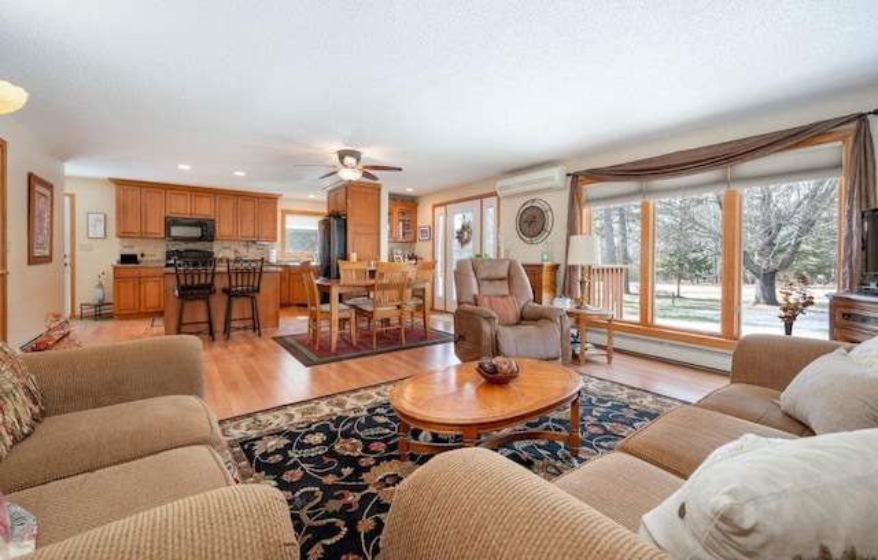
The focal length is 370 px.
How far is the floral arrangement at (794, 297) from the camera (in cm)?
294.3
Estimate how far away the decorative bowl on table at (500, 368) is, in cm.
192.7
